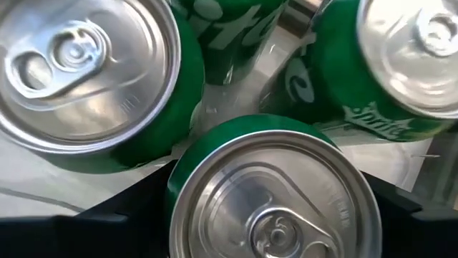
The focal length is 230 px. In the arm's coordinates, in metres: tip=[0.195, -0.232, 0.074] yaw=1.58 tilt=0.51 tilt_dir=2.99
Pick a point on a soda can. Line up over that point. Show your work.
Soda can: at (269, 196)
Going straight down, the gripper lands at: (254, 169)
Offset right in the picture ≈ -0.003 m
Offset up in the picture ≈ -0.007 m
Picture right, in the arm's axes = (cos(yaw), sin(yaw)) = (cos(1.58), sin(1.58)) = (-0.009, 1.000)
Picture up, in the arm's axes = (-sin(yaw), cos(yaw)) = (-1.000, -0.009)
Move = offset right · picture right + offset up · picture up = -0.003 · (-0.009, 1.000) + (-0.007) · (-1.000, -0.009) = (0.007, -0.003) m
New position = tip + move = (0.195, -0.232) + (0.007, -0.003) = (0.202, -0.235) m
Length of the move = √(0.007² + (-0.003)²) = 0.008 m
Lined up before the move (within 0.02 m)? 0.008 < 0.02, so yes
